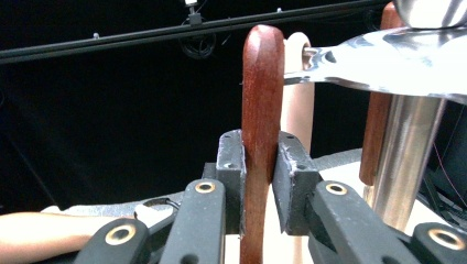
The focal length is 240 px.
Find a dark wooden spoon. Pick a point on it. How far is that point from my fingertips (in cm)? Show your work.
Where the fingertips would meet: pixel (252, 145), depth ≈ 11.2 cm
Dark wooden spoon: pixel (262, 103), depth ≈ 8.4 cm
Ahead = object depth - fingertip depth = 8.4 - 11.2 = -2.8 cm
Right of the fingertips ≈ 0.2 cm
Down from the fingertips ≈ -1.6 cm
Distance = √(ahead² + right² + down²) = √((-2.8)² + 0.2² + (-1.6)²) = 3.2 cm
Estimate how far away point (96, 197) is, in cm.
124.3
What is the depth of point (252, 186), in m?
0.096
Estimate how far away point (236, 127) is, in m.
1.194
